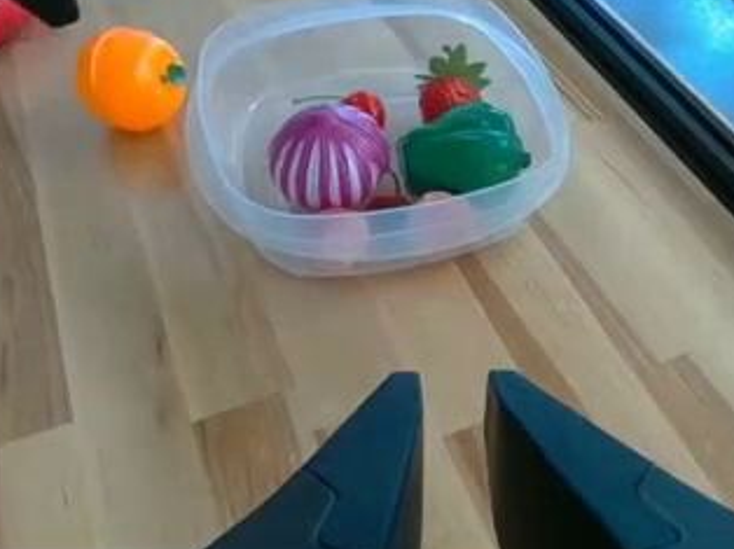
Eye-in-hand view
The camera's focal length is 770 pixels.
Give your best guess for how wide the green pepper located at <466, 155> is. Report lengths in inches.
Looks like 2.2 in.
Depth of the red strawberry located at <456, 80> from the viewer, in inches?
Roughly 15.0 in from the viewpoint.
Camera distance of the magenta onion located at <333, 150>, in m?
Estimated at 0.348 m.
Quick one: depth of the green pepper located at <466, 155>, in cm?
Approximately 34.6 cm.
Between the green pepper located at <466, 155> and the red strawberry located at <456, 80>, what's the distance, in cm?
Somewhere around 5.6 cm.
